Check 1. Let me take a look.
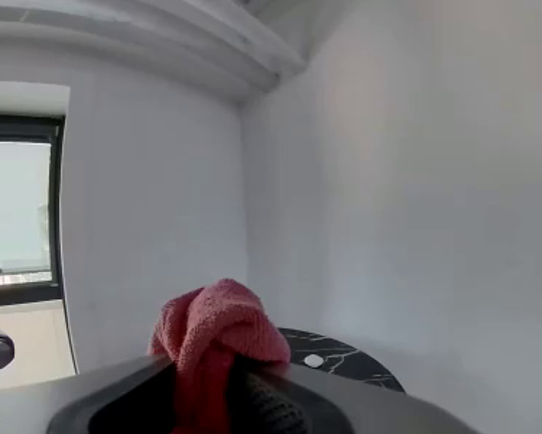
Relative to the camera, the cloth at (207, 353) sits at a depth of 7.7cm.
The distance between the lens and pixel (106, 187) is 74.6cm.
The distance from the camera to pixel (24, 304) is 57.5cm.
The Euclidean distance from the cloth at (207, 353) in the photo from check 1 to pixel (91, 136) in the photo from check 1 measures 104.4cm.
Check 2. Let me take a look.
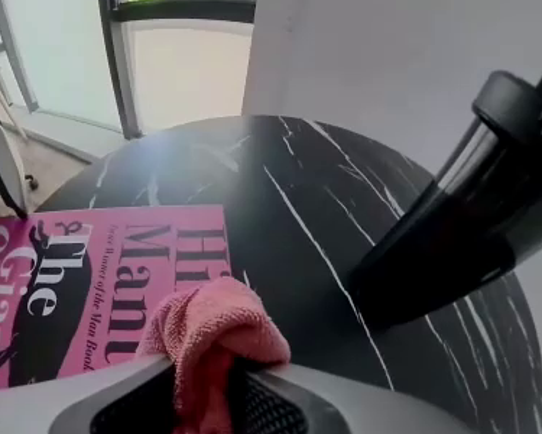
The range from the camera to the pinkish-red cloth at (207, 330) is 7.8cm.
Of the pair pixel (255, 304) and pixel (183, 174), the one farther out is pixel (183, 174).
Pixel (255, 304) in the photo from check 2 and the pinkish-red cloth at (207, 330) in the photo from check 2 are 2.5cm apart.
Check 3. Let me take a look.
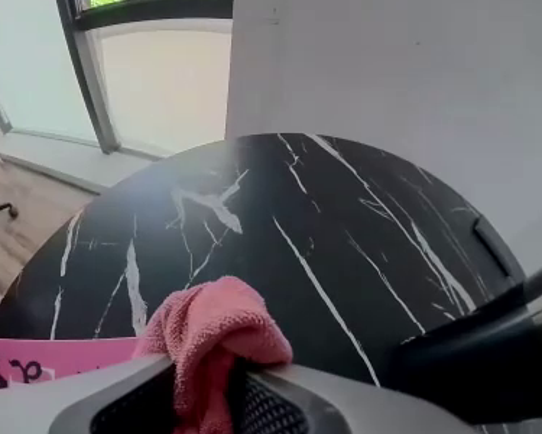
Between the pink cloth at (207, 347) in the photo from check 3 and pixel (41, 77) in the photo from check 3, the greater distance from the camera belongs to pixel (41, 77) in the photo from check 3.
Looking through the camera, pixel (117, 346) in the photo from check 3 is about 9.0cm away.
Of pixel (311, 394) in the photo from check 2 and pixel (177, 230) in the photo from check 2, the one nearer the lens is pixel (311, 394) in the photo from check 2.
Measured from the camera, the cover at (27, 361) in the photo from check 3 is 6.0cm away.
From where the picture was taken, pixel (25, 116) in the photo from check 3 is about 113.1cm away.
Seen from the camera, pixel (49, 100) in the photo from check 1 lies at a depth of 63.1cm.
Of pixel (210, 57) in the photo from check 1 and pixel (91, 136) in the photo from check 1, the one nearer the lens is pixel (91, 136) in the photo from check 1.
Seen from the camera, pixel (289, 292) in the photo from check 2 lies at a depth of 18.2cm.
